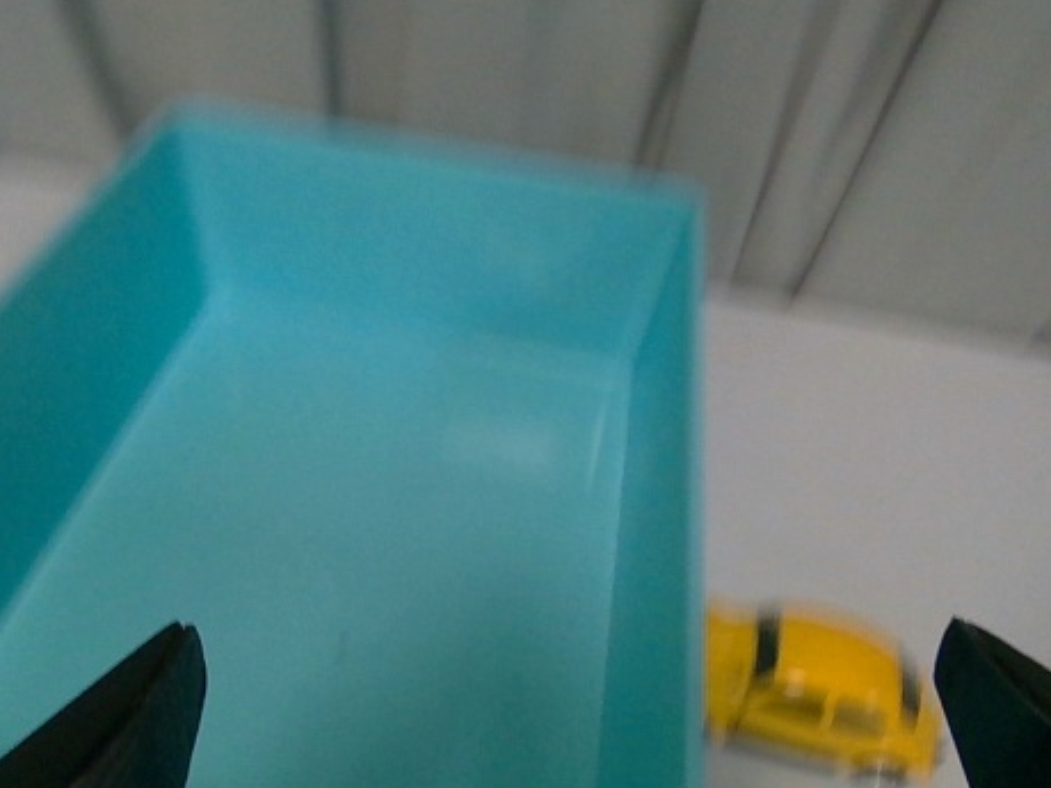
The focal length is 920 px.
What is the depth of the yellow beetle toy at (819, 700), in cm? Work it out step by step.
Actual span ≈ 4.9 cm
Edge pixels: (805, 759), (840, 619)
Apparent span = √((840 − 805)² + (759 − 619)²) = 144 px
Distance = focal length × actual span ÷ apparent span = 920 × 4.9 ÷ 144 = 31.3 cm
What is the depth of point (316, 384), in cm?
43.2
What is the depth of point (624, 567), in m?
0.352
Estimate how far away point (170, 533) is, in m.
0.363
